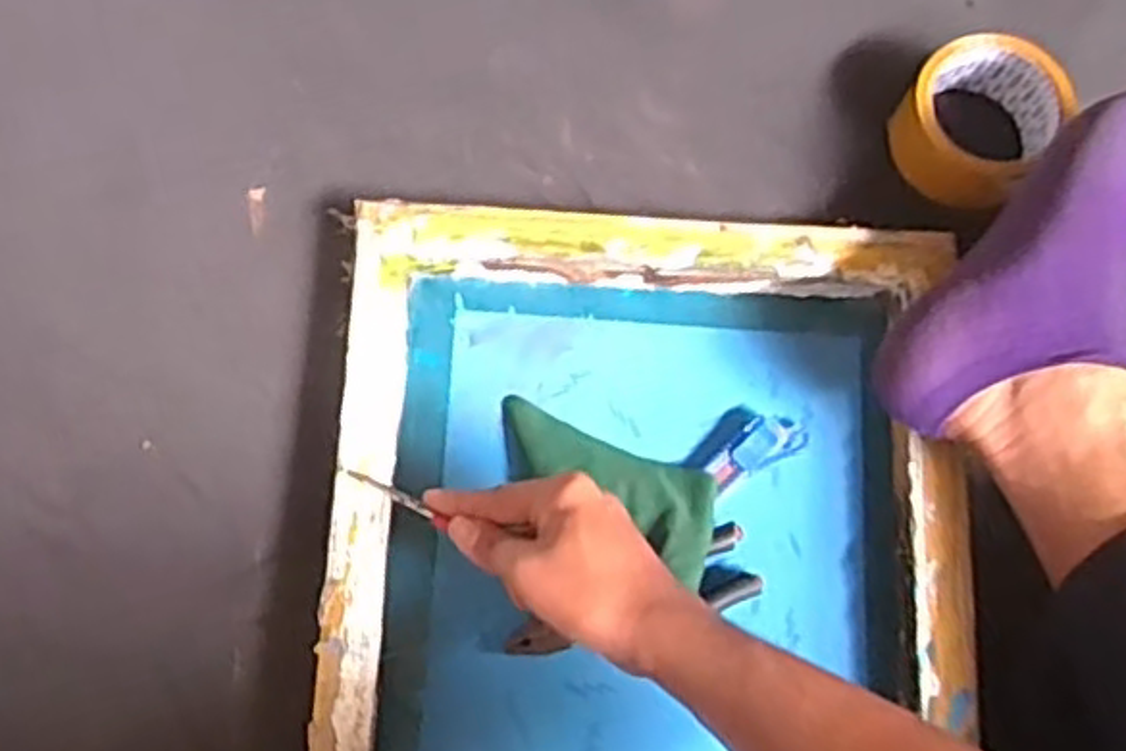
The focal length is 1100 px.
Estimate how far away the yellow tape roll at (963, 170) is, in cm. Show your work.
Edge pixels: (1035, 43), (912, 191)
Real size ~ 11.6 cm
Size in the image = sqrt((1035 - 912)**2 + (191 - 43)**2) = 192 px
Distance = focal length * real size / size in the image = 1100 * 11.6 / 192 = 66.5 cm
